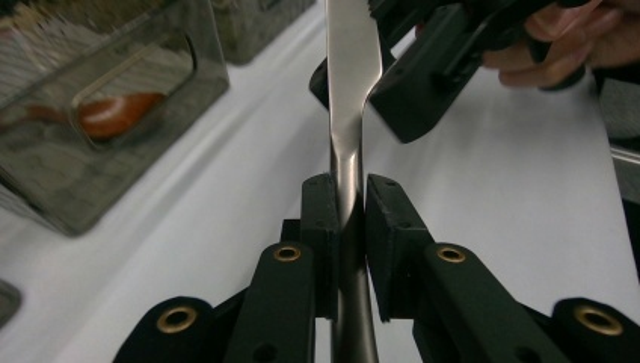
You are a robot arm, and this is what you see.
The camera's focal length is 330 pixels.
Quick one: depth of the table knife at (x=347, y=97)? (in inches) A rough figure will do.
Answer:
I'd say 4 inches.
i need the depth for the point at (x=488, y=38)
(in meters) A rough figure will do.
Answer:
It's about 0.13 meters away.
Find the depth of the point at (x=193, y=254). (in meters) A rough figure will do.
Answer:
Maybe 0.17 meters.
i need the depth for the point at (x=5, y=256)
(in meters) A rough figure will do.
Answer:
The depth is 0.16 meters.
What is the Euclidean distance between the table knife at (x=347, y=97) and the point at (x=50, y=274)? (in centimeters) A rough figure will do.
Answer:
I get 17 centimeters.
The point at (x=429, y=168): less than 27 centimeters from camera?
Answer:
yep
